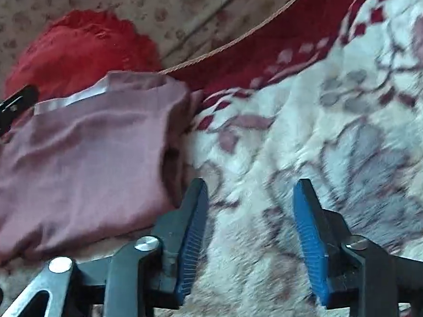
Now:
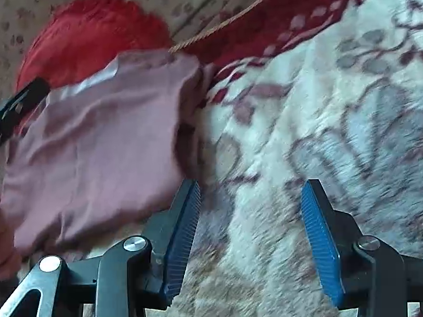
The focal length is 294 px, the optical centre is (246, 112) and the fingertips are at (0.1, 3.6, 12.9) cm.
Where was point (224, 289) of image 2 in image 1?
[201, 306]
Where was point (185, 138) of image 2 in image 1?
[171, 160]
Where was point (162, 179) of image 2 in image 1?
[147, 198]
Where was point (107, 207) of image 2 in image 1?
[91, 221]
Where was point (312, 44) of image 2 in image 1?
[297, 80]
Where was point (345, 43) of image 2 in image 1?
[328, 81]
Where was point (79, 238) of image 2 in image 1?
[60, 248]
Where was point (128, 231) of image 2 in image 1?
[110, 245]
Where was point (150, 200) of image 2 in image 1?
[135, 217]
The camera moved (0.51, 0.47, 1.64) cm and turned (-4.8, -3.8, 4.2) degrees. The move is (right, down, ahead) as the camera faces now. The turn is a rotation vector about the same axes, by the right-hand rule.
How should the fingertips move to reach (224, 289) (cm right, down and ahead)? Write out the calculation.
In image 1: (201, 306)
Lens distortion: too large to triangulate
Depth by eye ≈ 18.9 cm
Right of the camera ≈ -1.6 cm
Down from the camera ≈ 13.1 cm
Offset = (right, down, depth) - fingertips = (-1.6, 13.1, 18.9) - (0.1, 3.6, 12.9) = (-1.7, 9.5, 6.0) cm
Between the fingers? no
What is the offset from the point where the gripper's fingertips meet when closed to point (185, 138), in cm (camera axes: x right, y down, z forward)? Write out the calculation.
In image 1: (171, 160)
Lens distortion: too large to triangulate
Depth by eye ≈ 30.4 cm
Right of the camera = (x - centre x) × depth / focal length = (185 - 246) × 30.4 / 294 = -6.3 cm
Down from the camera = (y - centre y) × depth / focal length = (138 - 112) × 30.4 / 294 = 2.7 cm
Offset = (right, down, depth) - fingertips = (-6.3, 2.7, 30.4) - (0.1, 3.6, 12.9) = (-6.4, -0.9, 17.5) cm
Between the fingers? no
